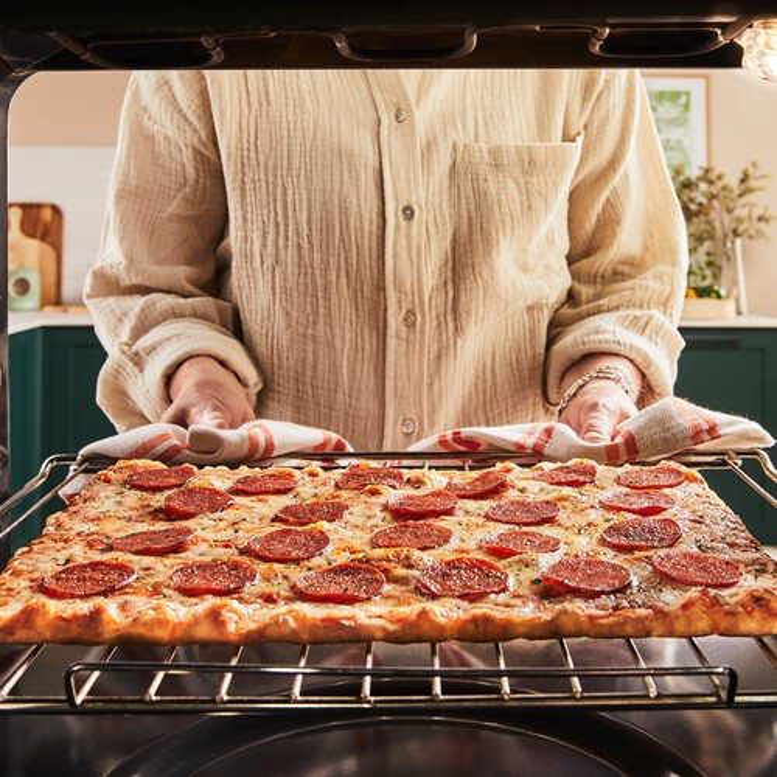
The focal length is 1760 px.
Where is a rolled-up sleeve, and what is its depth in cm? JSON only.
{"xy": [162, 250], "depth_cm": 161.7}
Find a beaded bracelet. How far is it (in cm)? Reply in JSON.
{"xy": [600, 373], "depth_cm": 146.7}
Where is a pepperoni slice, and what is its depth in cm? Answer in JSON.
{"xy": [89, 580], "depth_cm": 110.1}
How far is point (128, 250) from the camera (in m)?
1.607
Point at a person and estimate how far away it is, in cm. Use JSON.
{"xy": [389, 252], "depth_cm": 154.7}
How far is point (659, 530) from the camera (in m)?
1.171
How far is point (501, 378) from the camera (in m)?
1.606
